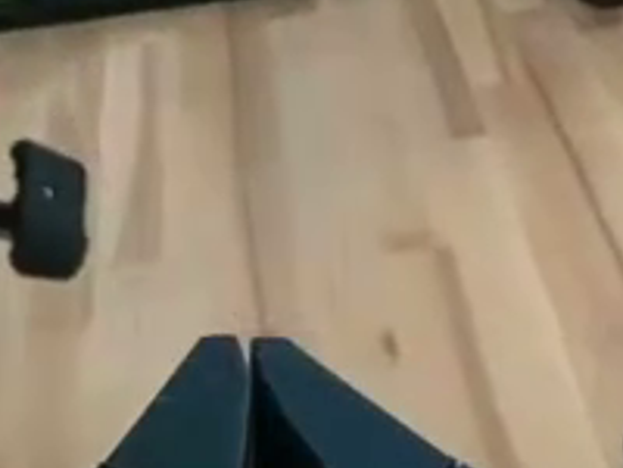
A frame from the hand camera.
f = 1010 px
Operator: What distance separates the point at (98, 341) from the camera (meters)?
Robot: 0.591
Operator: Estimate how far the point at (584, 388) lies from the point at (288, 425) in the physical scene. (Unit: meters)
Robot: 0.494
Operator: What's the depth to the point at (256, 382) (meters)?
Robot: 0.093
Operator: Which of these is closer to the viewer: the point at (288, 425) or the point at (57, 191)?
Robot: point at (288, 425)
Operator: Camera-to-point at (375, 313) range (meters)?
Robot: 0.596
Operator: Check whether the distance from the camera to the point at (191, 129) exceeds 2 m.
Robot: no
Operator: Measure the straight-line distance from the point at (375, 313) to the point at (57, 191). (Unit: meters)
Robot: 0.205
